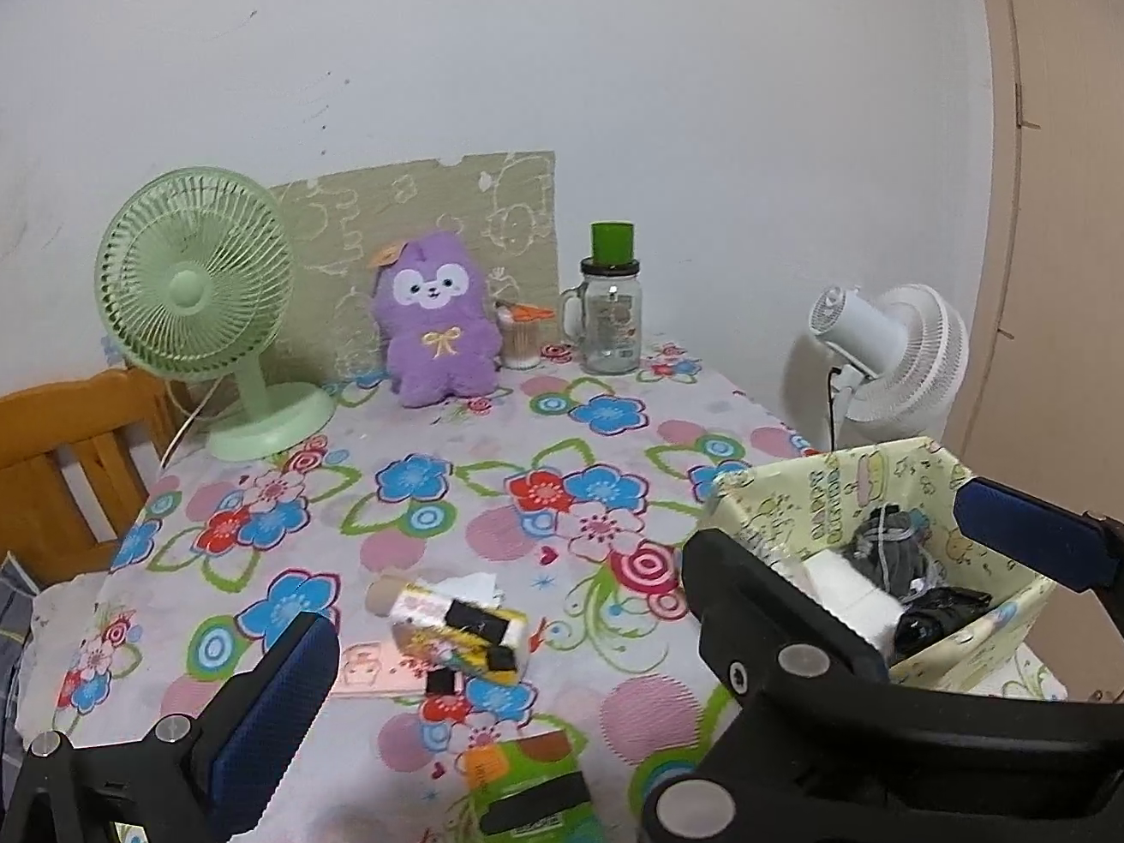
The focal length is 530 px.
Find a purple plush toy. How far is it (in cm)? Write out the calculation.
Position in the image: (431, 295)
Opposite edges: (385, 334), (484, 307)
Size in pixels = √((484 - 385)² + (334 - 307)²) = 103 px
True size ≈ 12.2 cm
Distance from the camera = focal length × true size / size in pixels = 530 × 12.2 / 103 = 62.8 cm
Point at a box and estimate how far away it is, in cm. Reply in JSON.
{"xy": [798, 508], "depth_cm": 30.5}
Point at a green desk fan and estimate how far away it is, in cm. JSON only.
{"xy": [194, 260], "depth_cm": 36.4}
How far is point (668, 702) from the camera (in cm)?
27.3
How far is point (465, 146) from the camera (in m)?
0.583
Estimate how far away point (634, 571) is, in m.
0.365
